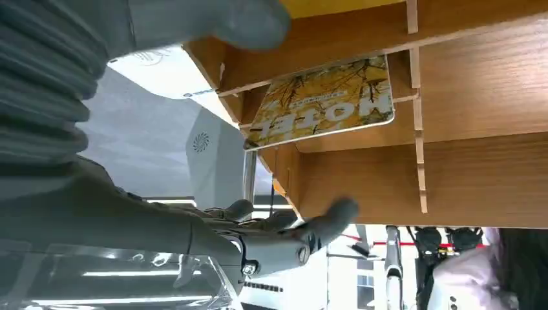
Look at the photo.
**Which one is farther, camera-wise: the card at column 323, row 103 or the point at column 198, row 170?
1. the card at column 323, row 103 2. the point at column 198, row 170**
2

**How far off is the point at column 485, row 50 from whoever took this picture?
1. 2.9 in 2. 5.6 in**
2

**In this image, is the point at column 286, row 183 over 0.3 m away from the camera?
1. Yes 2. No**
2

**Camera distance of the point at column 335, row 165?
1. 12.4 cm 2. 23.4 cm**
2

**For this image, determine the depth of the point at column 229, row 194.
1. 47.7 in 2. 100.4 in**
1

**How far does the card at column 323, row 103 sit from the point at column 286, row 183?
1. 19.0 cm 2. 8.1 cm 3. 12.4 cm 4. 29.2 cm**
3

